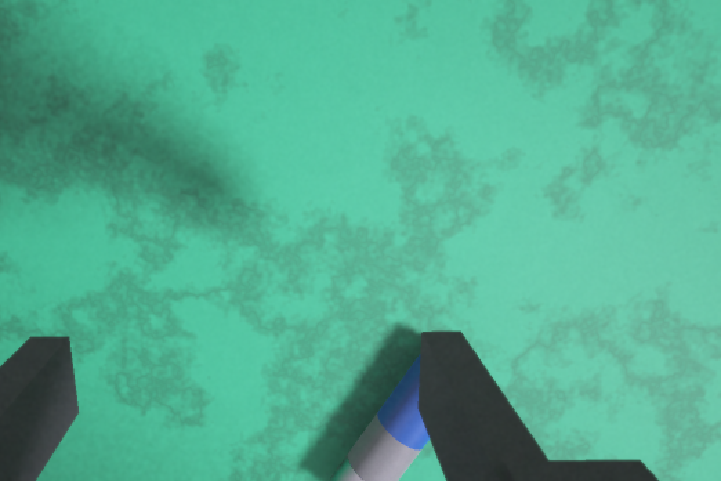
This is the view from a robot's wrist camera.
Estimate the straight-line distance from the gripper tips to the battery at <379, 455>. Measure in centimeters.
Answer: That's about 8.4 cm.
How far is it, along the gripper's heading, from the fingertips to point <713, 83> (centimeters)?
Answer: Estimated 6.7 cm.
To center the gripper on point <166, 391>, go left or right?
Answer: Left, I think.
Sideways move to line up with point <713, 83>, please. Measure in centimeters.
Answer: My estimate is 13.8 cm right.
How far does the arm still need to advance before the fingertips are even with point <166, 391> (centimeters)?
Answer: 6.9 cm from the fingertips.
